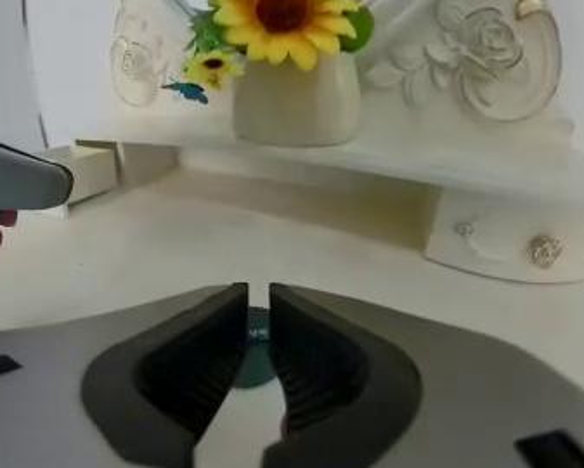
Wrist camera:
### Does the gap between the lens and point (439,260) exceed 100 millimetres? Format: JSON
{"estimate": true}

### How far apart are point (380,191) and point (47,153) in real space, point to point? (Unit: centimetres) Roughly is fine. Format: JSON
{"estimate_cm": 51}

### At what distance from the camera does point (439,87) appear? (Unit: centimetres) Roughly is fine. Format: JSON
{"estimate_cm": 23}

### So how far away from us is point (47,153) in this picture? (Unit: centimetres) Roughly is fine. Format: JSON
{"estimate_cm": 31}

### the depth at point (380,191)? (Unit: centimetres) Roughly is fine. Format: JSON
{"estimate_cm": 32}

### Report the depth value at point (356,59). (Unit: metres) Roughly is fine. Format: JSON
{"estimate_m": 0.24}

